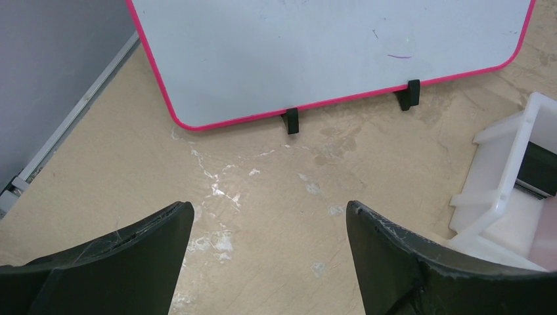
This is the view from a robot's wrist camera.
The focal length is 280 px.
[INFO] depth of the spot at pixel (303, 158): 14 in
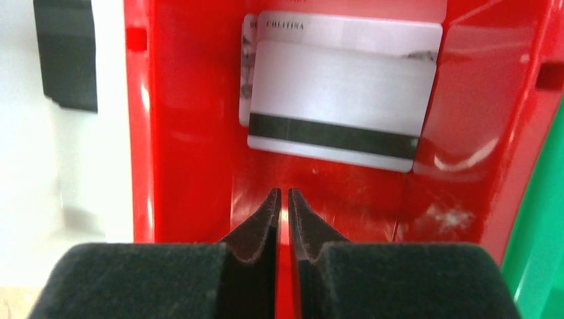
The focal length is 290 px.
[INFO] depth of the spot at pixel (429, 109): 5 in
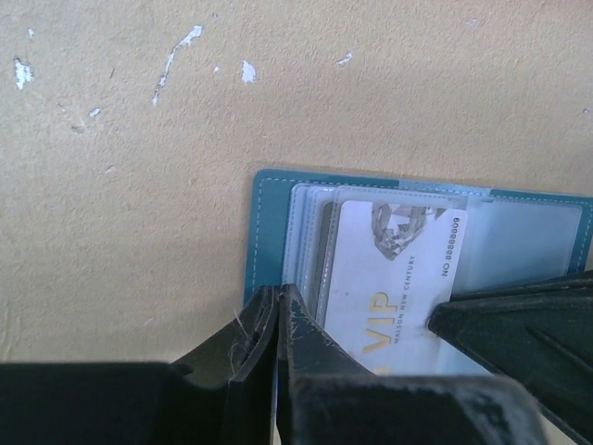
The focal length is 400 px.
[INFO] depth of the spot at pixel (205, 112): 6 in
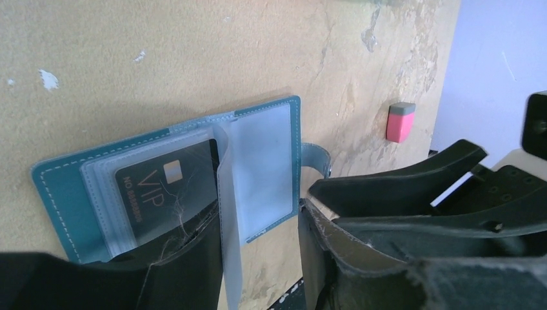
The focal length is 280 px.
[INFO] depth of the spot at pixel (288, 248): 11 in
